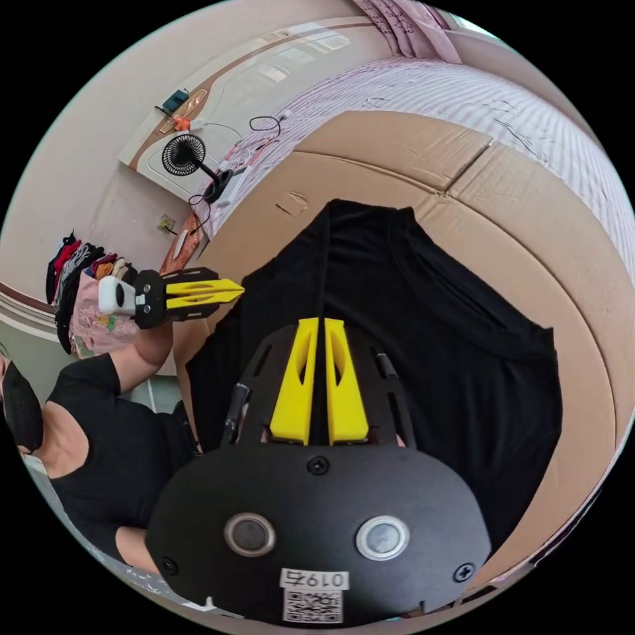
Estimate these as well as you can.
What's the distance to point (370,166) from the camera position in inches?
14.1
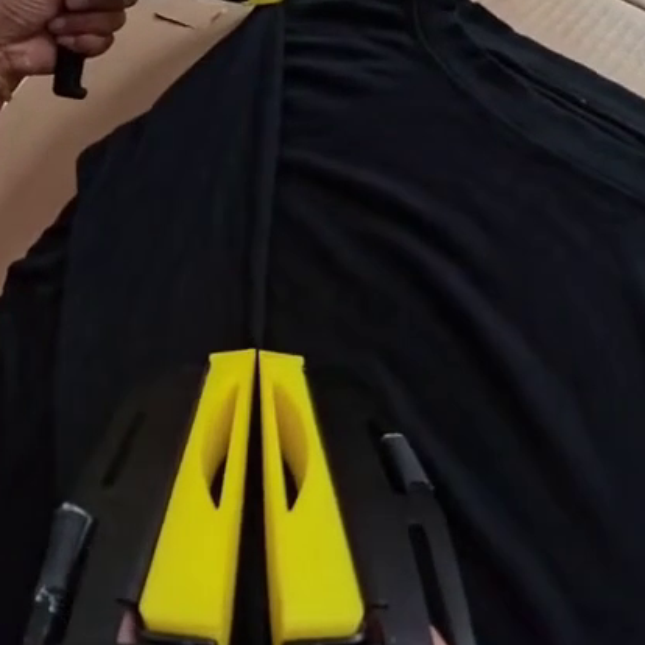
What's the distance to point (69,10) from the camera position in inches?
12.0
